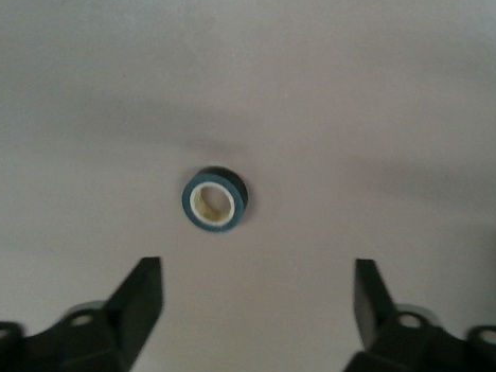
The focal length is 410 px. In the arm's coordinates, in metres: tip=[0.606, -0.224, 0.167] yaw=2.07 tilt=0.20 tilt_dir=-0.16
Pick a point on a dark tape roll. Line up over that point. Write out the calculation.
Dark tape roll: at (214, 199)
Spot straight below the gripper: (297, 160)
Gap right in the image ≈ -0.072 m
Gap up in the image ≈ -0.037 m
Image right, in the arm's axes = (cos(yaw), sin(yaw)) = (cos(2.07), sin(2.07)) = (-0.479, 0.878)
Image up, in the arm's axes = (-sin(yaw), cos(yaw)) = (-0.878, -0.479)
Move = gap right * image right + gap up * image up = -0.072 * (-0.479, 0.878) + (-0.037) * (-0.878, -0.479) = (0.067, -0.045) m
Goal = tip + move = (0.606, -0.224) + (0.067, -0.045) = (0.673, -0.269) m
Length of the move = sqrt(0.067^2 + (-0.045)^2) = 0.081 m
Lined up before the move (within 0.02 m)? 0.081 >= 0.02, so no
